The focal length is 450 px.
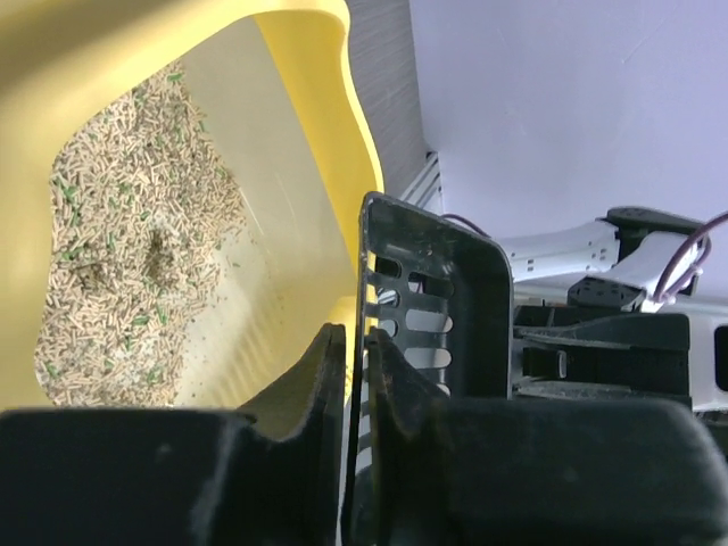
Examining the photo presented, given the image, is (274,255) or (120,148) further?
(274,255)

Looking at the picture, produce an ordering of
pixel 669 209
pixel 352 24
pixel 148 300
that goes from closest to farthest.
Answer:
1. pixel 148 300
2. pixel 352 24
3. pixel 669 209

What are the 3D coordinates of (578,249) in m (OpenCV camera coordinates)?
(0.278, -0.033, 0.578)

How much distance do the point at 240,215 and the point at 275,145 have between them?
7.4 cm

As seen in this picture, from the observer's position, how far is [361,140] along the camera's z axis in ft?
0.924

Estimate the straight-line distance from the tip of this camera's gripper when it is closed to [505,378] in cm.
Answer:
8.0

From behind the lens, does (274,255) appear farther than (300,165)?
Yes

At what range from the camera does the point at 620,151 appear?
0.719 m

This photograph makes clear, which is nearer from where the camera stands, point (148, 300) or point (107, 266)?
point (107, 266)

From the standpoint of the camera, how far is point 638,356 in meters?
0.270

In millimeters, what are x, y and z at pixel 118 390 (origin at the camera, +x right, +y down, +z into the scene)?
(-163, 76, 293)

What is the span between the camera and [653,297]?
1.471ft

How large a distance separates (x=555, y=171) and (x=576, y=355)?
590 millimetres

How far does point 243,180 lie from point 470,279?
0.241 metres

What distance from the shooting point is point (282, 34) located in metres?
0.260

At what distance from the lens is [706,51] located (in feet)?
1.976

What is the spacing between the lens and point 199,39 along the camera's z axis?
0.153 metres

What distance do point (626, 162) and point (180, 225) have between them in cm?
70.5

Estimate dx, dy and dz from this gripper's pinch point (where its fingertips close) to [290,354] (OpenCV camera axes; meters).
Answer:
(-0.073, 0.062, 0.307)

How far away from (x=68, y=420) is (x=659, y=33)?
2.621 ft

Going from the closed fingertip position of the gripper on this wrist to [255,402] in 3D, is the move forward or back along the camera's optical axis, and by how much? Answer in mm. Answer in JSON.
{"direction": "back", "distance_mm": 70}

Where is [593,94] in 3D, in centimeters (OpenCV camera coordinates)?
(35.3, -27.9, 68.5)

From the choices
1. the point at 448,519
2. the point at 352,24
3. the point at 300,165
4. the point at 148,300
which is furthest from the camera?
the point at 352,24

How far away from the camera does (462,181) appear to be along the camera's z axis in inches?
33.74

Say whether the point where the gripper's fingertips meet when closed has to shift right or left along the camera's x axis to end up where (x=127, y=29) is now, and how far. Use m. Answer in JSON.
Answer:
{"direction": "left", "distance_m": 0.069}

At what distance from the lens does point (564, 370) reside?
0.872 ft

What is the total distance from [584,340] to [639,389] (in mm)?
47
